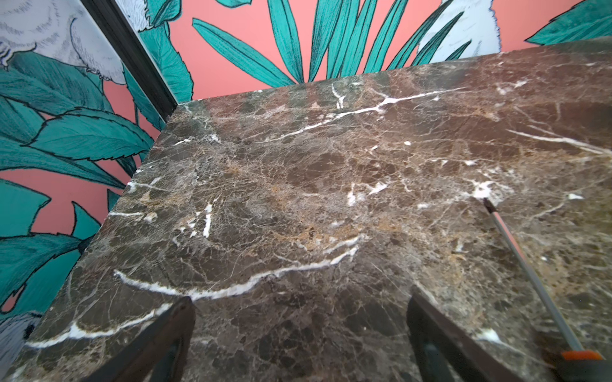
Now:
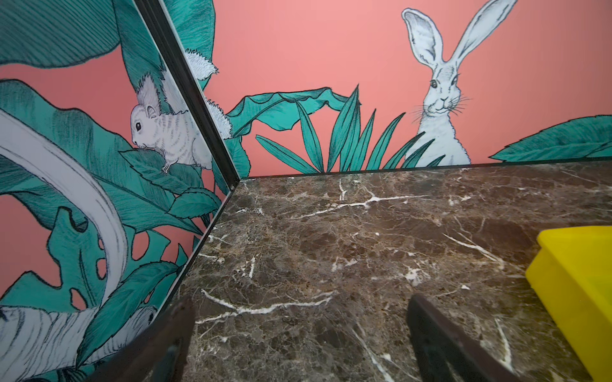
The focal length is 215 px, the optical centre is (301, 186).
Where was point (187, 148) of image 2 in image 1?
[58, 30]
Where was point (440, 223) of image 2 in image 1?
[496, 117]
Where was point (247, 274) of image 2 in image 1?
[199, 232]
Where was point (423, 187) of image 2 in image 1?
[454, 79]
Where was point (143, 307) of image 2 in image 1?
[2, 321]
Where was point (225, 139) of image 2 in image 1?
[140, 32]
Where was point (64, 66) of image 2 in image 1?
out of view
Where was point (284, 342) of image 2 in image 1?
[285, 342]
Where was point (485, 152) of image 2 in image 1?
[523, 32]
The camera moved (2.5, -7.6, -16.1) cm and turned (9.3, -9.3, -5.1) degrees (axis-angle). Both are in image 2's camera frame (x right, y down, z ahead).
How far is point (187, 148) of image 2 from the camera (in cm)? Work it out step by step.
Match in image 1: (58, 30)
Lens distortion: small, but non-square pixels can throw off triangulation
Depth ≈ 50.9 cm
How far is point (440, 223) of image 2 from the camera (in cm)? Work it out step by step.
Match in image 1: (496, 117)
Lens distortion: small
With the camera's turn undone = (496, 117) rotated by (-9.3, 9.3, 5.1) degrees = (567, 166)
Shift in x = 567 - 440 = 127 px
Pixels from centre = 567 - 301 = 266 px
Depth = (focal length · move right - pixels from centre · move ahead) / shift = (215 · 2.5 - 266 · (-16.1)) / 127 = (537.5 - (-4282.6)) / 127 = 4820.1 / 127 = 38.0 cm
